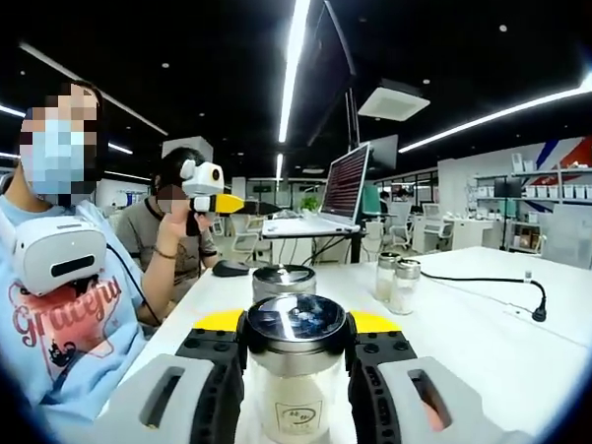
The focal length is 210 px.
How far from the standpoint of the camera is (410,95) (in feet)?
7.05

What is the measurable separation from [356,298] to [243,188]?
497.6 centimetres

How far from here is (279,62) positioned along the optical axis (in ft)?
6.45

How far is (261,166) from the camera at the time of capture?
504.9cm

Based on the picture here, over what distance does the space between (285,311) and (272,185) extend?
5093 mm

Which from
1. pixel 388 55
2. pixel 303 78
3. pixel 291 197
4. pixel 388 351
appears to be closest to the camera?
pixel 388 351

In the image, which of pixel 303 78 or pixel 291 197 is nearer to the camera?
pixel 303 78

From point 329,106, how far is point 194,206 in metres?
0.50

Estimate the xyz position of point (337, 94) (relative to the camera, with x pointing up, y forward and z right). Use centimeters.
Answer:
(35.9, 49.6, 11.6)

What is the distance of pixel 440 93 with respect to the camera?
204.5 centimetres

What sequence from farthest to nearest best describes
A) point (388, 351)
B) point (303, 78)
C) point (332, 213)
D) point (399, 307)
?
point (303, 78) > point (332, 213) > point (399, 307) > point (388, 351)

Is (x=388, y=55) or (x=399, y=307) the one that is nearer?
(x=399, y=307)

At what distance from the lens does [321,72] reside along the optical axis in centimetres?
56.4

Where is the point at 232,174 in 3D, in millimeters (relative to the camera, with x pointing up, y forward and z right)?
(1206, 5057, -1613)

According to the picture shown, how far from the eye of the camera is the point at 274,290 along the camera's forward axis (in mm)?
149

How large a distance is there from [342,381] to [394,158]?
5.864ft

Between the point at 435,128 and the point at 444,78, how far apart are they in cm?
179.0

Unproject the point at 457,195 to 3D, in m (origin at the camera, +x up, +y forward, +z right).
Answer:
(0.635, 3.937, 3.952)

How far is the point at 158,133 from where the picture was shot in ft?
11.16

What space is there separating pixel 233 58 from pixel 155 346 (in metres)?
2.69

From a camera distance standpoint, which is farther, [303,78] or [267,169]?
[267,169]

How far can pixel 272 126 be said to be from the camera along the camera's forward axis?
153.98 inches

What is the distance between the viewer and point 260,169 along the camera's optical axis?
5052 mm
